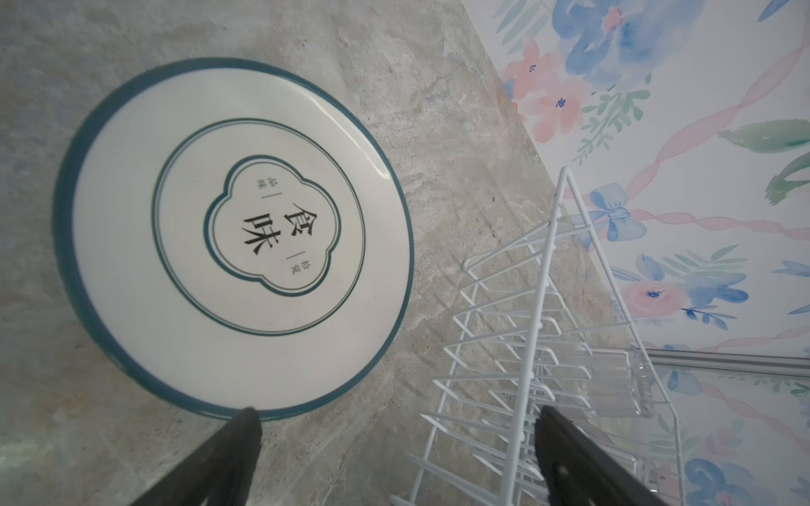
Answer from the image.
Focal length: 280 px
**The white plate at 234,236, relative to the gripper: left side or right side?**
left

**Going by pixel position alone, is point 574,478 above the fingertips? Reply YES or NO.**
NO

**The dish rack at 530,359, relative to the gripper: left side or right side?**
right

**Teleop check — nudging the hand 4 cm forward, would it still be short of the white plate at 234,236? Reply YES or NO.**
YES

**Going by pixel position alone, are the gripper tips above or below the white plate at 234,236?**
below

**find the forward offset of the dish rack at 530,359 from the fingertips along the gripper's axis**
about 4.1 cm

